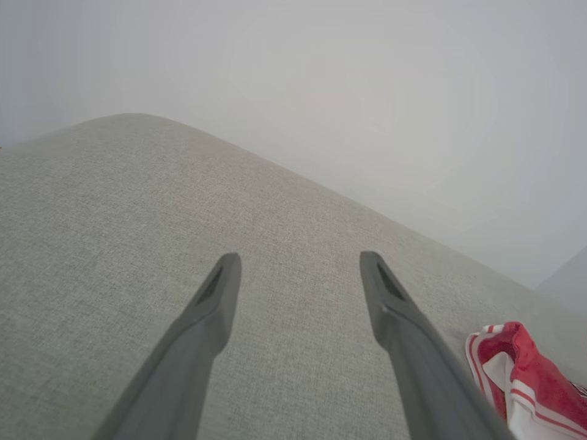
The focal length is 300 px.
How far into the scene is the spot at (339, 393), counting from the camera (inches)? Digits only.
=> 7.8
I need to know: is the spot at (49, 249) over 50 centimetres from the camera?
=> No
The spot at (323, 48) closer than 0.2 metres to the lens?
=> No
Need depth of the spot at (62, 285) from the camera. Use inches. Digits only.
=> 7.4
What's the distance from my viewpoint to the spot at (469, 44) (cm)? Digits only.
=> 40.4
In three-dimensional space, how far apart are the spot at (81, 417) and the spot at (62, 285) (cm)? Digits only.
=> 8.1
